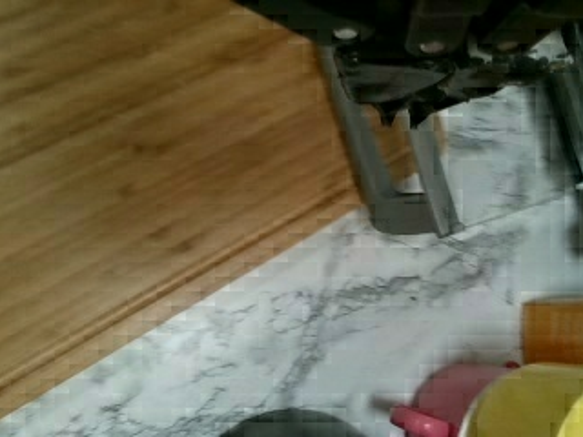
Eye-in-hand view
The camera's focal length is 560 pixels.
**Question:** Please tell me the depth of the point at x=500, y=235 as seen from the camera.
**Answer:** 453mm.

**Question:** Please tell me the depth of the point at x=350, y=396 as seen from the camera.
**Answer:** 408mm.

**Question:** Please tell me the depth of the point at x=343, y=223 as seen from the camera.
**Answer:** 424mm.

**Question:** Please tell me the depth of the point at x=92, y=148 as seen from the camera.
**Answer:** 372mm.

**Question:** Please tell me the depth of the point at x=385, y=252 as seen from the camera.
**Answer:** 429mm.

